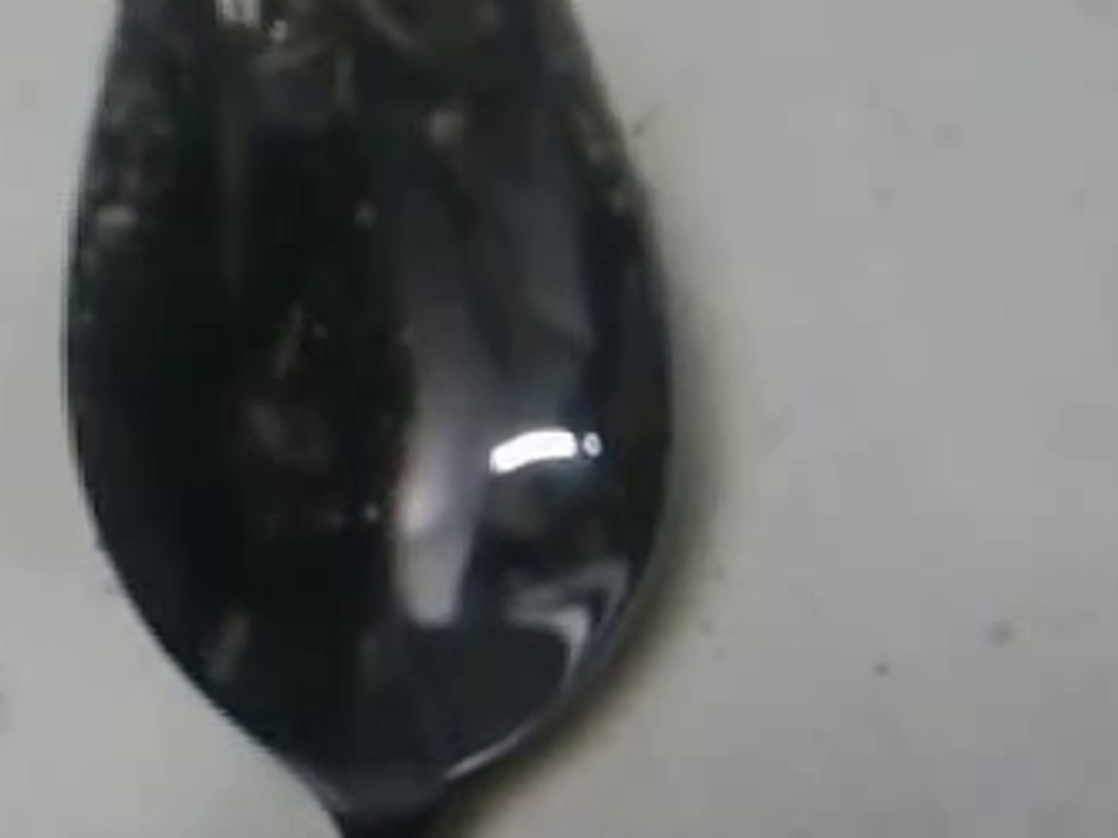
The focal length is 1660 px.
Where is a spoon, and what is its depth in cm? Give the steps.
Location: (369, 424)
Edges: (149, 628), (648, 597)
Apparent size = √((648 - 149)² + (628 - 597)²) = 500 px
Actual size ≈ 3.3 cm
Distance = focal length × actual size / apparent size = 1660 × 3.3 / 500 = 11.0 cm
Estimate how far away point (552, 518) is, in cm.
10.5
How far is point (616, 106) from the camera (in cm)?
10.5
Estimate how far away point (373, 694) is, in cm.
11.0
